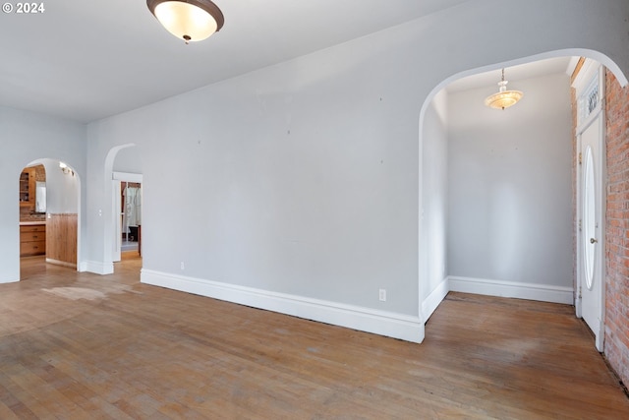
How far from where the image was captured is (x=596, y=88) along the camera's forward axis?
3152 mm

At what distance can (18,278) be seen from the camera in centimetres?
565

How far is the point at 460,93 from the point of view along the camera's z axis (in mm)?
4859

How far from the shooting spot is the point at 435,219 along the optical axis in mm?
4168

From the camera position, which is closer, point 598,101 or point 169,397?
point 169,397

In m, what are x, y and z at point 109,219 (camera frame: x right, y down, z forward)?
(-4.18, 0.20, 6.39)

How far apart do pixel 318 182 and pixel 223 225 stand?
5.49 ft

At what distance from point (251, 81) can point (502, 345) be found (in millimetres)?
4187

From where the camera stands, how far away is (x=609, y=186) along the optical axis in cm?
271

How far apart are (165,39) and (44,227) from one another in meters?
8.18

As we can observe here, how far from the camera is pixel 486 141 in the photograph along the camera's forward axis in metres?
4.68

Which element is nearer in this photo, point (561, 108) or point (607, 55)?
point (607, 55)

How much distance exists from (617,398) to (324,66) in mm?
3803

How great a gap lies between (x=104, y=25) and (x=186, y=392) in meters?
3.41

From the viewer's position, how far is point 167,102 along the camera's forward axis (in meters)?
5.16

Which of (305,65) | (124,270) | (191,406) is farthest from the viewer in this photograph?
(124,270)

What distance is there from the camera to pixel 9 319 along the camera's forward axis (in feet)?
12.1

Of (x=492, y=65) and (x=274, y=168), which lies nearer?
(x=492, y=65)

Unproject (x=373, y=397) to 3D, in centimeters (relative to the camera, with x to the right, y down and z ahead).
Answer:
(41, 129, 214)

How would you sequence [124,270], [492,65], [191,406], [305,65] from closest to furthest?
[191,406], [492,65], [305,65], [124,270]

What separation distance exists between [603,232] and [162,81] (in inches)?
213

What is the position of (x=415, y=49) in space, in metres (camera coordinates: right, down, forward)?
(0.98, -1.56, 3.05)

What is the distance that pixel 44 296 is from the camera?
464 centimetres
